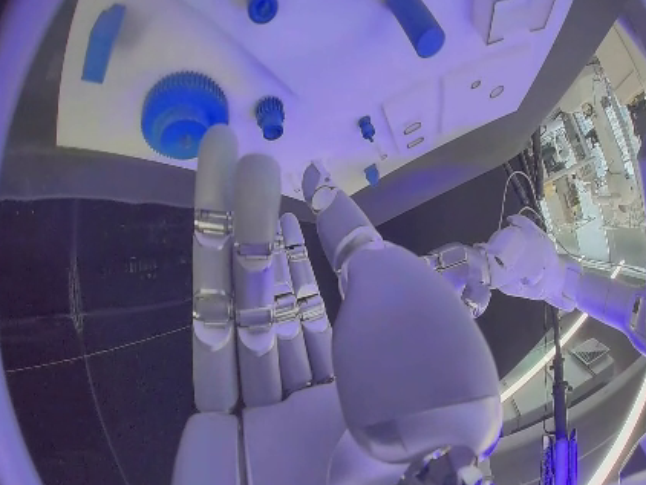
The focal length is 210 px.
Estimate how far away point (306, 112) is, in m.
0.157
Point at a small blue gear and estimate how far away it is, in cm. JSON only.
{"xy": [271, 113], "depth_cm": 12.6}
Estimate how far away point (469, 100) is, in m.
0.192
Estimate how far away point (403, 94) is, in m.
0.170
